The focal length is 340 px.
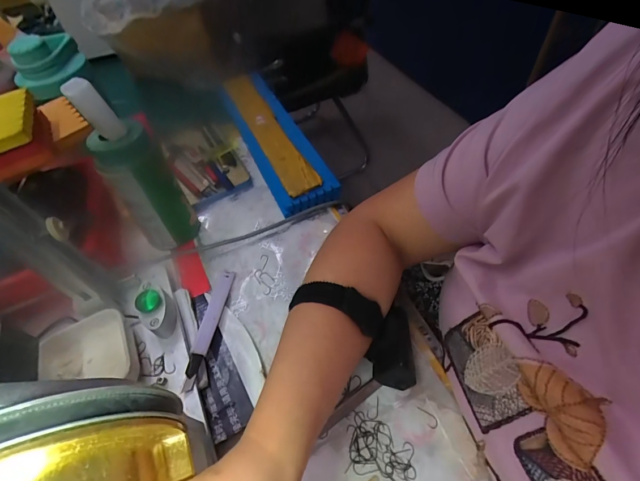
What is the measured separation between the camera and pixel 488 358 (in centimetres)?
25.3

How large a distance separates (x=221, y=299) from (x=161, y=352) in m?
0.076

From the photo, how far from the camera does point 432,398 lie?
302 mm

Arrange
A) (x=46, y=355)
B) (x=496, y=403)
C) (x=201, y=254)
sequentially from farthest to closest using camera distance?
(x=201, y=254) → (x=46, y=355) → (x=496, y=403)

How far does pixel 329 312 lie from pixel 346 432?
0.379ft

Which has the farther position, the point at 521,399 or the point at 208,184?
the point at 208,184

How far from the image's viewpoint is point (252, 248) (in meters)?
0.417

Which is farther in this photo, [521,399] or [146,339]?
[146,339]

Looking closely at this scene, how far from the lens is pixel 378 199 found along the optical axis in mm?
330

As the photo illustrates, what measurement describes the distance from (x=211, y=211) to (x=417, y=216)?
11.30 inches

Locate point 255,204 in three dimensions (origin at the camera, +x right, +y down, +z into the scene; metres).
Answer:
(-0.087, -0.048, 0.457)

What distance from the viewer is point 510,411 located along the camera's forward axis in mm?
236

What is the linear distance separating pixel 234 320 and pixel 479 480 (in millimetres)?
257

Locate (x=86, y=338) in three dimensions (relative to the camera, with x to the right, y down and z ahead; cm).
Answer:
(-22.7, 9.5, 33.1)

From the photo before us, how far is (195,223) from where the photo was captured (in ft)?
1.398

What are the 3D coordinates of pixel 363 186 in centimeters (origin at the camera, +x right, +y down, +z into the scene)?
(17.3, -21.1, 134.1)

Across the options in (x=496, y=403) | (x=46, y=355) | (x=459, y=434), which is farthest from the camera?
(x=46, y=355)

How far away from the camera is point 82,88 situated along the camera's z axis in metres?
0.293

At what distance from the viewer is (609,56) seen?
0.187 m

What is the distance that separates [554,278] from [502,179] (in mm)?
72

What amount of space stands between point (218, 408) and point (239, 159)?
340 millimetres

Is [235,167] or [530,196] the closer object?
[530,196]

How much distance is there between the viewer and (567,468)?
8.16 inches
